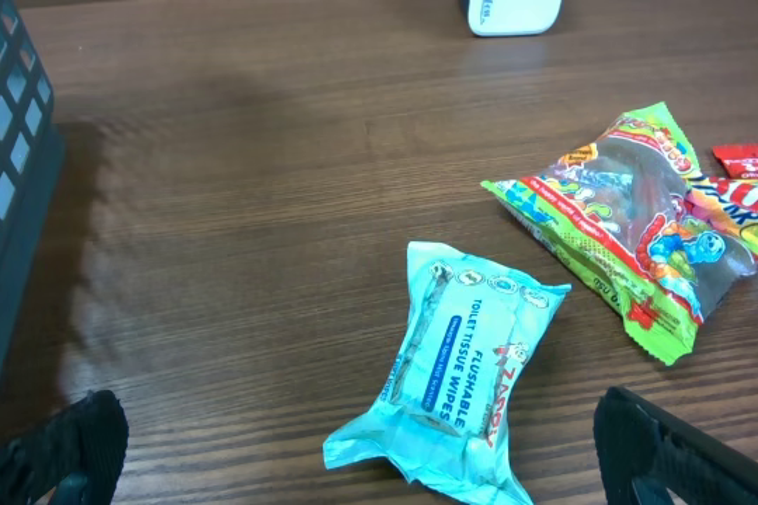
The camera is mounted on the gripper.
How much more forward travel do the fingers need to be level with the red packet near (744, 159)?
24 centimeters

How far is it from the fingertips to the teal plastic wipes packet near (433, 427)?
9 centimeters

does the gripper need to shift right to line up with the red packet near (744, 159)
Reply YES or NO.
YES

